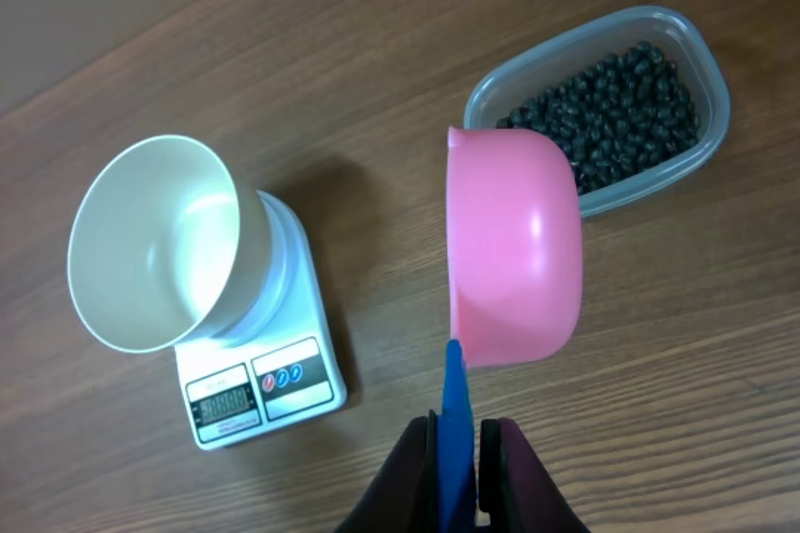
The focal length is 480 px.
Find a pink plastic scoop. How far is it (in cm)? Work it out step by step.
Position in the image: (516, 242)
Opposite edges: (510, 128), (518, 361)
Size in pixels = √((518 - 510)² + (361 - 128)²) = 233 px
Physical size ≈ 6.0 cm
Distance from the camera = focal length × physical size / size in pixels = 480 × 6.0 / 233 = 12.4 cm
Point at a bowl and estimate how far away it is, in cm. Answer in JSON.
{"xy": [557, 58], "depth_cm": 33.0}
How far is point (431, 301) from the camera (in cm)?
39.7
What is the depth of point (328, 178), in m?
0.445
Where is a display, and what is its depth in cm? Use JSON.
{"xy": [225, 404], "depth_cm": 41.6}
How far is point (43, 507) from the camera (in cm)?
48.1
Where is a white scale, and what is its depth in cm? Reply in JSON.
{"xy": [258, 372], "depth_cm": 40.9}
